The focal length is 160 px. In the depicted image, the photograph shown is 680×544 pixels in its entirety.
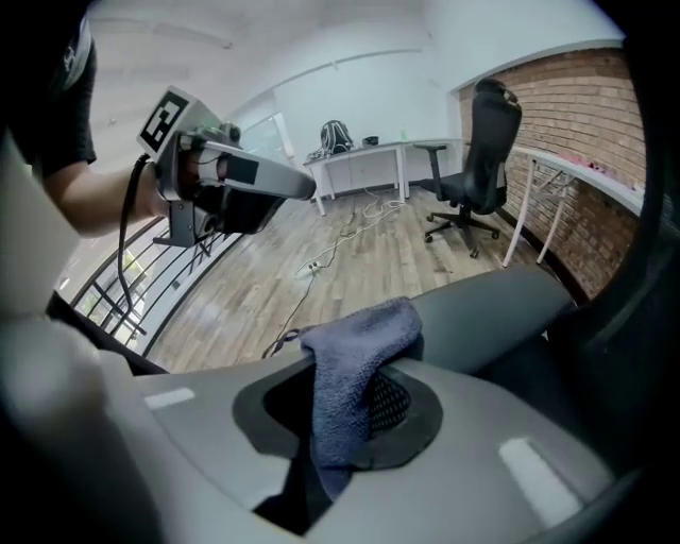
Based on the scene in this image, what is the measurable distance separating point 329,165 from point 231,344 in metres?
2.76

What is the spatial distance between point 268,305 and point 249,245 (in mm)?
1476

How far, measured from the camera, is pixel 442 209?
156.5 centimetres

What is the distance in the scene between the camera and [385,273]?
1.09 m

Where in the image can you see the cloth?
(356, 367)

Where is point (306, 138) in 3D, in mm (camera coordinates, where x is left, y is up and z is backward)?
(594, 2133, -2061)

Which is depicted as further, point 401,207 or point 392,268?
point 401,207

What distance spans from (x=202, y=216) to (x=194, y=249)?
2.93 meters

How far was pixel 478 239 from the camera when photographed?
1080mm

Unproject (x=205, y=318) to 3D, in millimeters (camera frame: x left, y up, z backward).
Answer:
(1314, -426, -1213)

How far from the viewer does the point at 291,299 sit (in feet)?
3.74

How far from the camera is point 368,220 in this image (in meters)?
1.76

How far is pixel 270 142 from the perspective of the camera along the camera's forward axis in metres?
2.76

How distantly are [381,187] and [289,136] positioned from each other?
175.9 centimetres

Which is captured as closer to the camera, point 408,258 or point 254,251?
point 408,258

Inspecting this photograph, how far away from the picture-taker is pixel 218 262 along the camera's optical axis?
6.791 feet

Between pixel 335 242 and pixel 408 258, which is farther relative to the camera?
pixel 335 242

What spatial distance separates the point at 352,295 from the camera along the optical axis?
3.363ft
